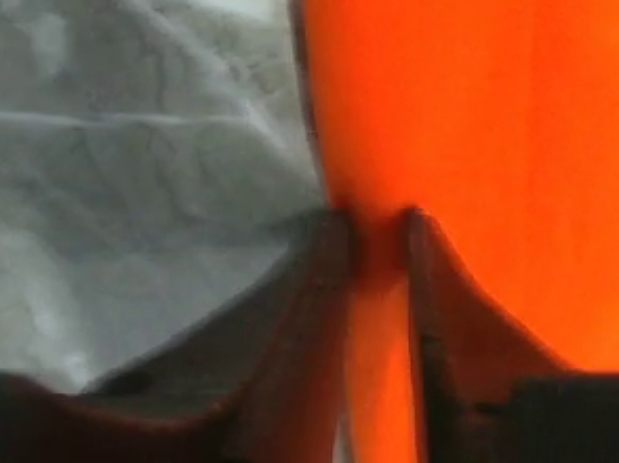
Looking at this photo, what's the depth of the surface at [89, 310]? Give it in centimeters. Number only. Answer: 14.5
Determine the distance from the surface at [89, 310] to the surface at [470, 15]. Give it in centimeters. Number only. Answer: 8.0
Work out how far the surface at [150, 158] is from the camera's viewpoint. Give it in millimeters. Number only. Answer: 132
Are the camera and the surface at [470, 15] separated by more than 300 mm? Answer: no
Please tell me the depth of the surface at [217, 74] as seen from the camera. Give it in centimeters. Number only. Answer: 12.8
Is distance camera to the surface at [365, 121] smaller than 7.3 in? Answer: yes
